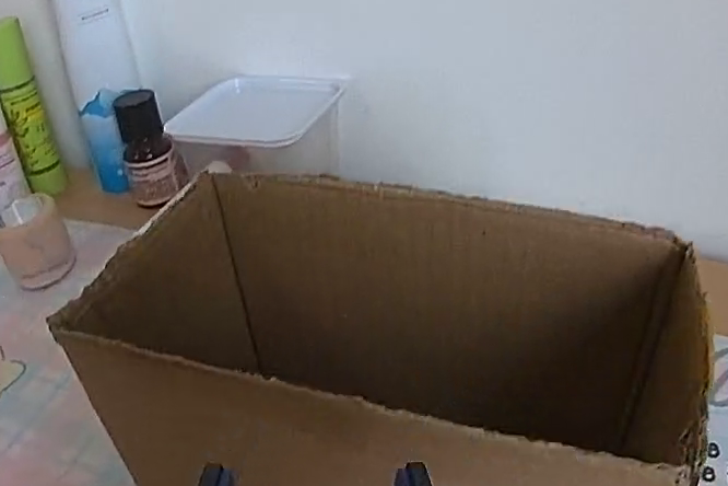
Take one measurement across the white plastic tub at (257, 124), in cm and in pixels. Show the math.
Actual size: about 11.2 cm
Edges: (167, 122), (338, 126)
Size in the image = sqrt((338 - 167)^2 + (126 - 122)^2) = 171 px
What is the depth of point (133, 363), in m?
0.185
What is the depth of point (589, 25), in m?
0.332
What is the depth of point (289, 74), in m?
0.436
